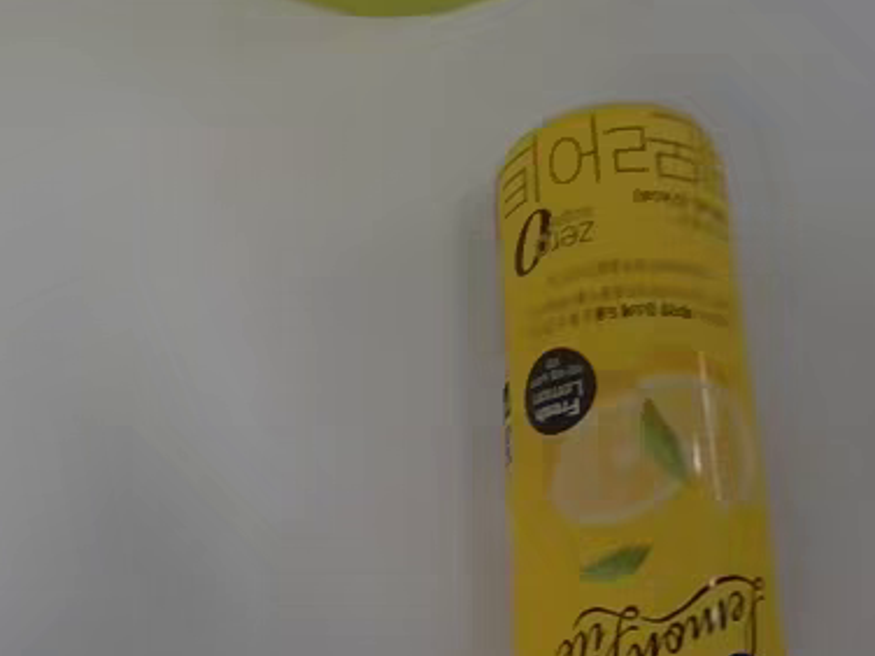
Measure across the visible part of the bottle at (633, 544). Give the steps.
Real span ≈ 5.9 cm
Edges: (510, 550), (768, 538)
Span in pixels = √((768 − 510)² + (550 − 538)²) = 258 px
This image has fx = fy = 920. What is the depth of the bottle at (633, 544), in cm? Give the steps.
Distance from the camera = focal length × real span / span in pixels = 920 × 5.9 / 258 = 21.0 cm
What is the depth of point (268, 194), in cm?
31.4
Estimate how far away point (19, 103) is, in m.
0.340
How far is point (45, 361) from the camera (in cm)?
30.3
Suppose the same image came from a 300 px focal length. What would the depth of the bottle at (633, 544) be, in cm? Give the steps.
Distance from the camera = focal length × real span / span in pixels = 300 × 5.9 / 258 = 6.9 cm
